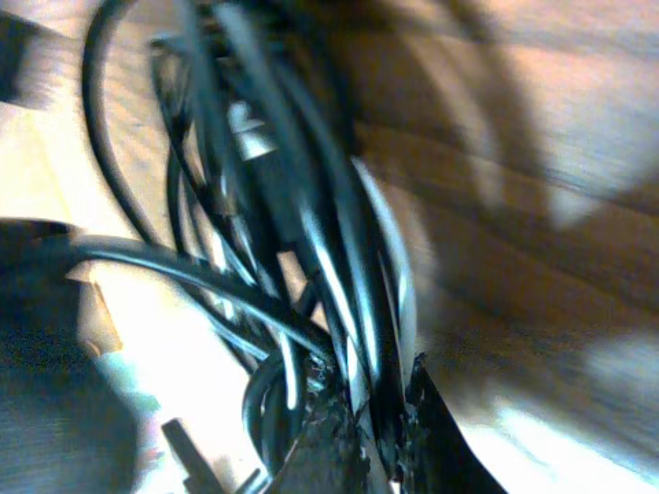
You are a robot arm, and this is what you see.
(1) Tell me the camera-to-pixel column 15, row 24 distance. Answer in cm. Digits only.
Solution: 11.2
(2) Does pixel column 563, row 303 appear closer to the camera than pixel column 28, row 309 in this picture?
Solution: Yes.
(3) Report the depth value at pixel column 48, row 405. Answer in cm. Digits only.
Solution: 8.0
